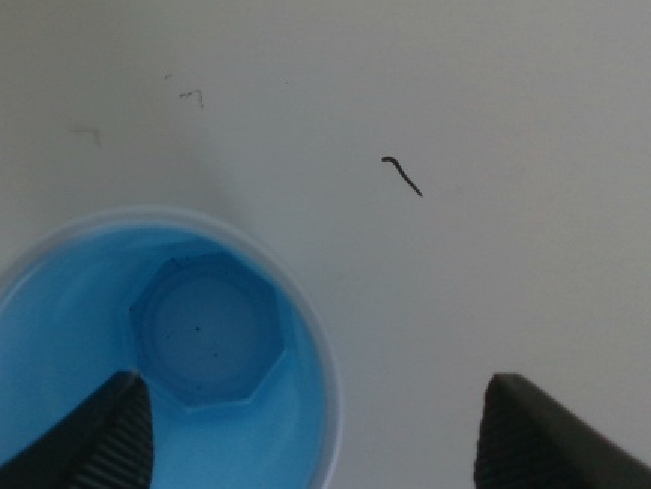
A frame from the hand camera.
What's the camera's distance to the cup near (200, 323) (cm)?

21.1 cm

How far should the hand move laterally to line up with the cup near (200, 323) (cm)?

3.2 cm to the left

